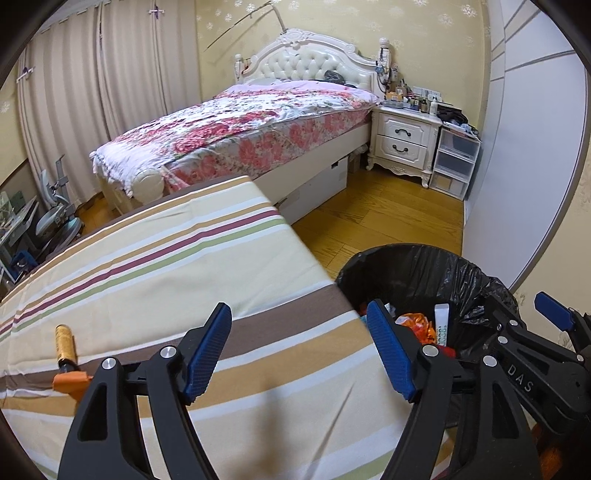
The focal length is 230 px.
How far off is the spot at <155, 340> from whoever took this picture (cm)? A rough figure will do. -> Depth: 15 centimetres.
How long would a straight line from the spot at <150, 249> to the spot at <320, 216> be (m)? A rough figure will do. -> I get 1.15 metres.
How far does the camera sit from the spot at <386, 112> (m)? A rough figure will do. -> 1.36 metres, roughly.
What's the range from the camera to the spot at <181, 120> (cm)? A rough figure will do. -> Its depth is about 98 centimetres.
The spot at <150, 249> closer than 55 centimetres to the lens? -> yes
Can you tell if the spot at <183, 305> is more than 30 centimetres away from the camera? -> no
